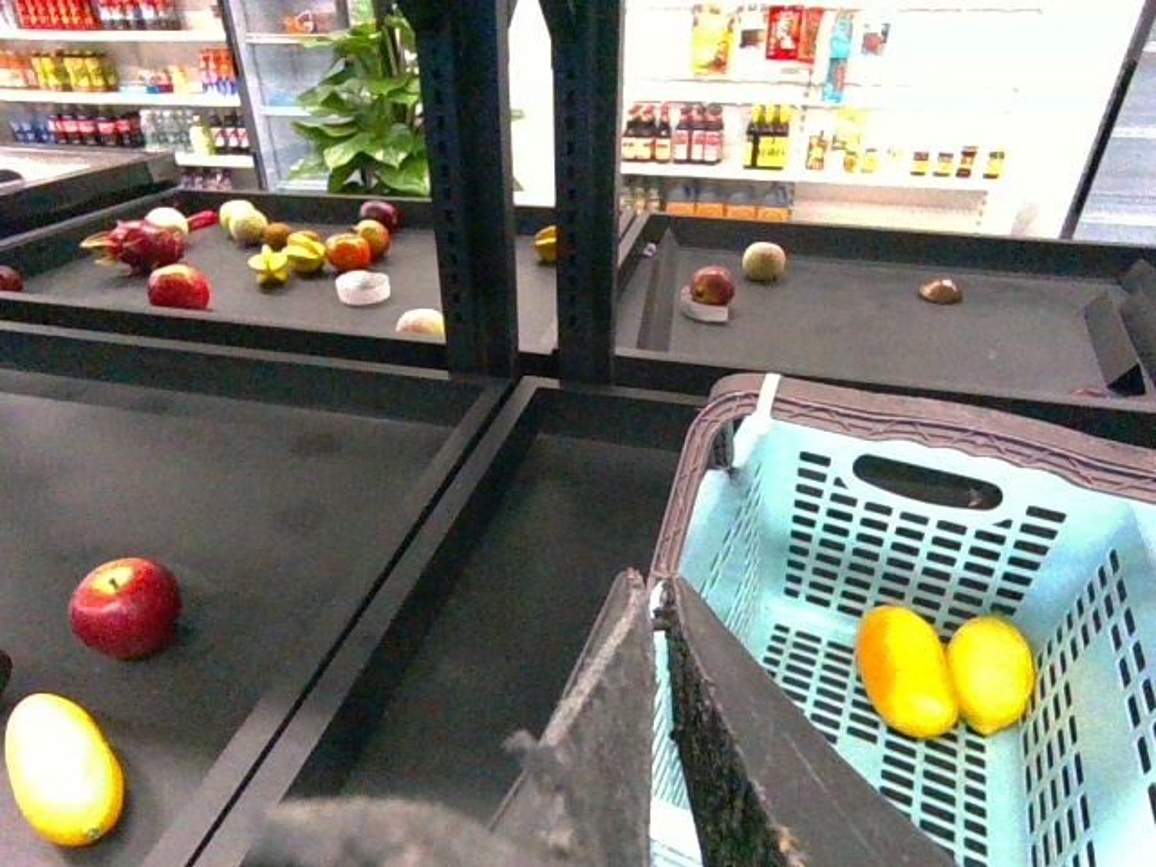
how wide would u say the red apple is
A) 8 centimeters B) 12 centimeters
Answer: A) 8 centimeters
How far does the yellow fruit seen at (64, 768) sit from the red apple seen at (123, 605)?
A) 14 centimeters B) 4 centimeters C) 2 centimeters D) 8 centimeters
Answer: A) 14 centimeters
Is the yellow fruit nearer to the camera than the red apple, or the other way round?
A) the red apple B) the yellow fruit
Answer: B) the yellow fruit
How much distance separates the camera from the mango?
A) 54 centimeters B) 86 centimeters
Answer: A) 54 centimeters
